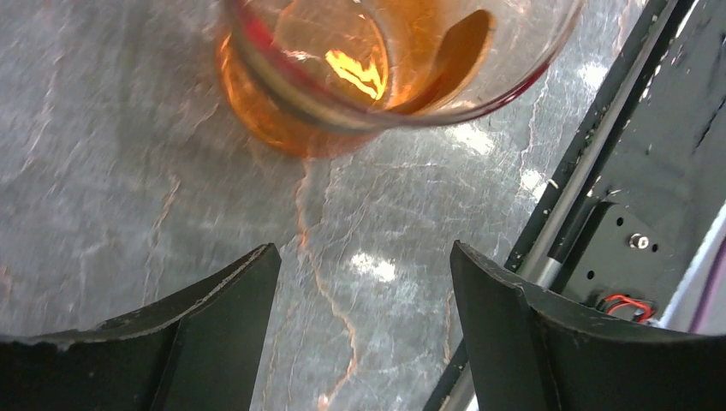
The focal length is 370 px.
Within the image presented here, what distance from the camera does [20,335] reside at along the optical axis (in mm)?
163

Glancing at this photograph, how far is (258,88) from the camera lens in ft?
0.571

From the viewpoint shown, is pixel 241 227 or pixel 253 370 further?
pixel 241 227

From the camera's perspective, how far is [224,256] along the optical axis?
0.183 m

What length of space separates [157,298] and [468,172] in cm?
17.7

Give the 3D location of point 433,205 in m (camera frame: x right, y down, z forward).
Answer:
(0.037, -0.001, 0.212)

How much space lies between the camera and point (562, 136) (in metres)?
0.232

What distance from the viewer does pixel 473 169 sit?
0.216 meters

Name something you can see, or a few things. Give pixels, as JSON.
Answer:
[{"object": "glass", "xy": [377, 68]}]

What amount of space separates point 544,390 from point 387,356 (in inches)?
6.15

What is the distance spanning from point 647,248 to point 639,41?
0.138 meters

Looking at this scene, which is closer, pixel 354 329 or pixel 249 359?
pixel 249 359

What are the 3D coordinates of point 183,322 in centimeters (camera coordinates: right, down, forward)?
(-3.8, 2.4, 7.5)

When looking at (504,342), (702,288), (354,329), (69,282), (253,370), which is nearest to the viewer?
(504,342)

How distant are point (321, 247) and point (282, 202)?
3.2cm

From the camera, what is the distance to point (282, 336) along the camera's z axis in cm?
19.8

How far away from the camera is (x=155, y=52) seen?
0.530ft

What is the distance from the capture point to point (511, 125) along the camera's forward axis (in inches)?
8.63
